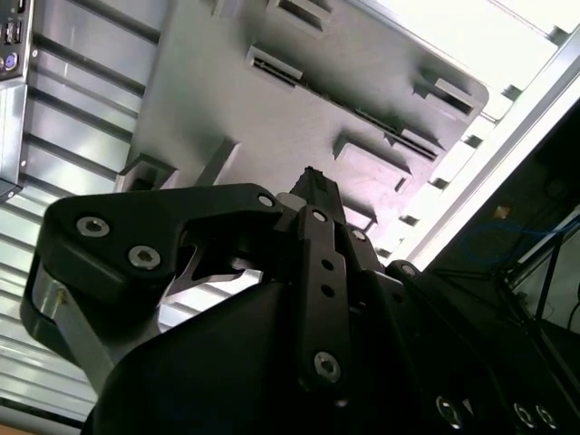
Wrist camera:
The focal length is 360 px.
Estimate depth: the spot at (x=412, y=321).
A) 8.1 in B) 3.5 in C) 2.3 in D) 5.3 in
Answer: B
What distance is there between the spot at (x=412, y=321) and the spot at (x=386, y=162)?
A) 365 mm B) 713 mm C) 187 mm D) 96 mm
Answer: C
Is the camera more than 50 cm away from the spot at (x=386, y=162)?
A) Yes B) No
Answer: B
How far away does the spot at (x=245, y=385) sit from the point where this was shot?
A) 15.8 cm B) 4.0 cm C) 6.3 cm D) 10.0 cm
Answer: C
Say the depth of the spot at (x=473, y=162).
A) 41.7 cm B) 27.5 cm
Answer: B
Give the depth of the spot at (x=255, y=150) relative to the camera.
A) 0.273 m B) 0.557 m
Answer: A
